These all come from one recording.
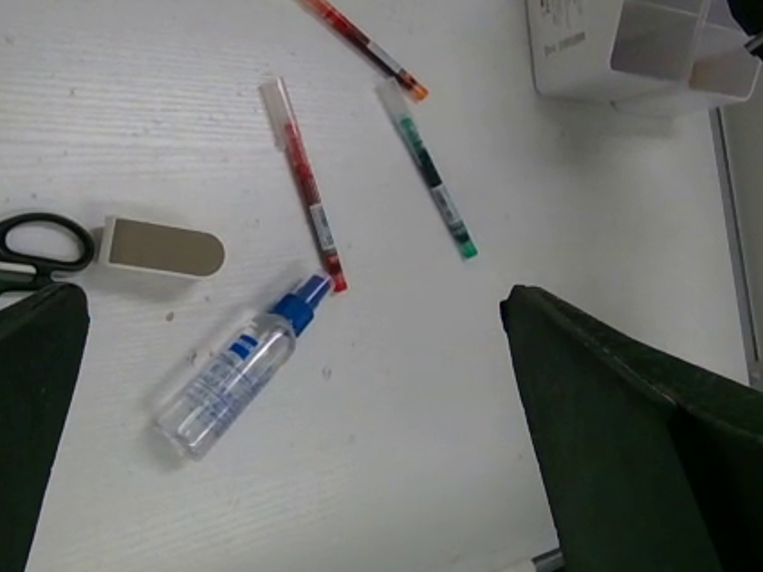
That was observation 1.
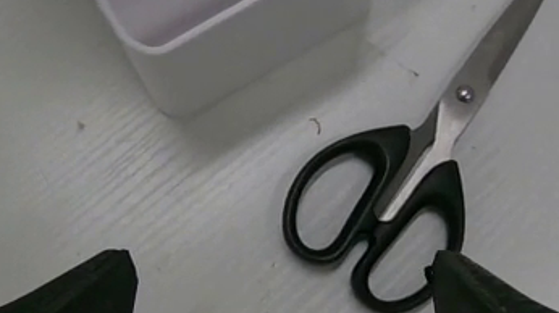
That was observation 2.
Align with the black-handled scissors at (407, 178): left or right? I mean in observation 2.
right
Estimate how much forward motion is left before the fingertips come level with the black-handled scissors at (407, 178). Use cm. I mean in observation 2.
approximately 6.7 centimeters
